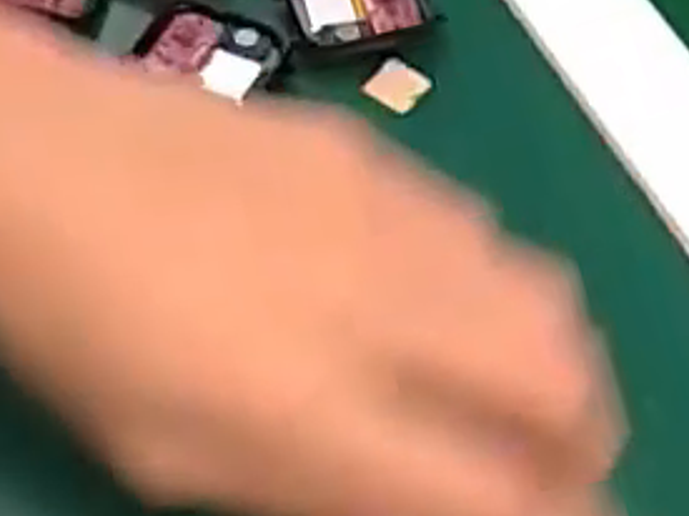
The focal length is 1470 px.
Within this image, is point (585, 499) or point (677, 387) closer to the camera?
point (585, 499)

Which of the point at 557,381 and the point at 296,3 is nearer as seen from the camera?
the point at 557,381

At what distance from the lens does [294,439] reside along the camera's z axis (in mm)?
305

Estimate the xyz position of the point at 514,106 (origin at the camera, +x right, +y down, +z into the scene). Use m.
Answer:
(0.051, -0.046, 0.451)

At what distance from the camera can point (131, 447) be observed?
321mm

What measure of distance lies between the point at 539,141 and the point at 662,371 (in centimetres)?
7.7

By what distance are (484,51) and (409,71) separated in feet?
0.083

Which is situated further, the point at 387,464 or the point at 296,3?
the point at 296,3

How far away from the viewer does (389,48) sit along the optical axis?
1.480 ft

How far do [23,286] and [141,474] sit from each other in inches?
1.95

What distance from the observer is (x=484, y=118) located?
1.477 ft

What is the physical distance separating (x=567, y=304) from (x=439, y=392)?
0.114 ft

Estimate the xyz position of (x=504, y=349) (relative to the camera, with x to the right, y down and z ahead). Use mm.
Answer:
(32, 19, 306)

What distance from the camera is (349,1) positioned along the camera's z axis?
459mm

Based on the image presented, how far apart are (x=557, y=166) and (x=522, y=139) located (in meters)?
0.014

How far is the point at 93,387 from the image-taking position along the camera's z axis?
1.035 ft

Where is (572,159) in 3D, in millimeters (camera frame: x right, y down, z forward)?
(67, -29, 444)

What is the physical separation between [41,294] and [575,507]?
0.120m

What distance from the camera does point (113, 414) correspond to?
31.8 centimetres

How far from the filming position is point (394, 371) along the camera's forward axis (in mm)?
301

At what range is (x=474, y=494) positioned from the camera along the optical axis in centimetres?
30.6
